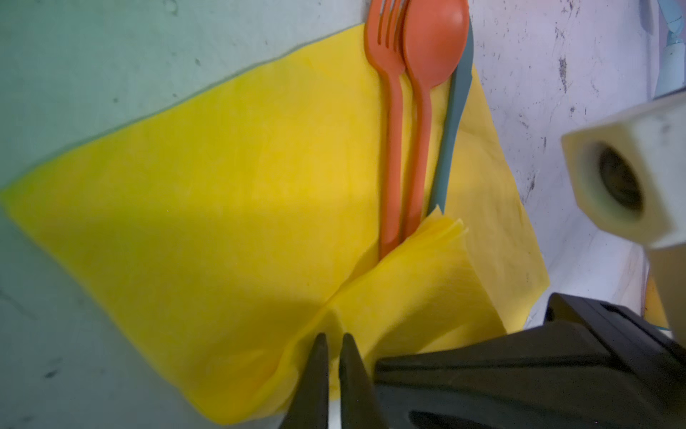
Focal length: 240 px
Which object has the greater depth, the yellow paper napkin seen at (x=229, y=193) or the orange spoon seen at (x=434, y=48)? Use a full sentence.
When the yellow paper napkin seen at (x=229, y=193) and the orange spoon seen at (x=434, y=48) are compared by camera distance, the farther is the orange spoon.

Work out how far the yellow paper napkin seen at (x=229, y=193) is from the orange fork seen at (x=393, y=148). A rough figure will do. Use a full sentence.
Taking depth into account, the yellow paper napkin seen at (x=229, y=193) and the orange fork seen at (x=393, y=148) are 7 cm apart.

Is the gap between the camera and the orange fork seen at (x=393, y=148) smaller than 20 cm? Yes or no?
yes

Which one is farther, camera-wise: the point at (x=551, y=190) or the point at (x=192, y=279)? Use a full sentence.
Looking at the point at (x=551, y=190) and the point at (x=192, y=279), the one further back is the point at (x=551, y=190).

is the point at (x=135, y=172) closer than 4 cm to the camera
Yes or no?
no

What's the depth to the point at (x=313, y=401)? A rough figure will do. Use a full sentence.
The estimated depth of the point at (x=313, y=401) from the camera is 6 cm.

